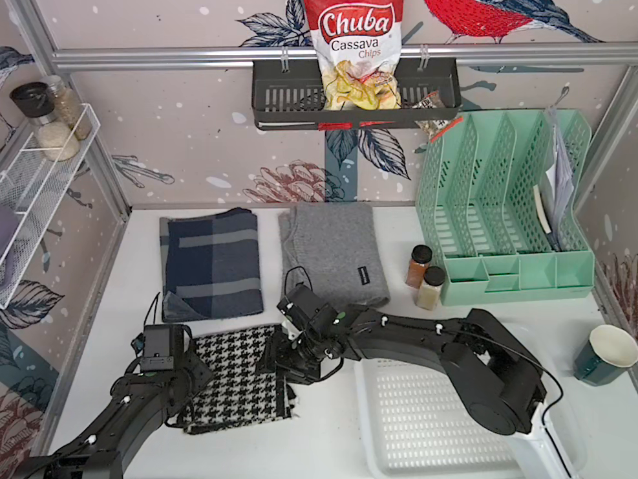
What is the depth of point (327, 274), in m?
1.05
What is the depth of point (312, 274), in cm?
104.5
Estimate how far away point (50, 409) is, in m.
0.95
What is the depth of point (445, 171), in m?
1.17
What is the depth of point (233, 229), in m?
1.17
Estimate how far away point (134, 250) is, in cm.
115.8
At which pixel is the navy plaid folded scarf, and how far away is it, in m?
(210, 262), 1.094 m
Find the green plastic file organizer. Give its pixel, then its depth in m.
(496, 194), 1.113 m
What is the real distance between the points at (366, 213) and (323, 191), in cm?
15.2
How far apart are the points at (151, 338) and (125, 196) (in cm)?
64.7
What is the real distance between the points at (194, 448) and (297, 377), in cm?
22.7
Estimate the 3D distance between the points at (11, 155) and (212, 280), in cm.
45.1
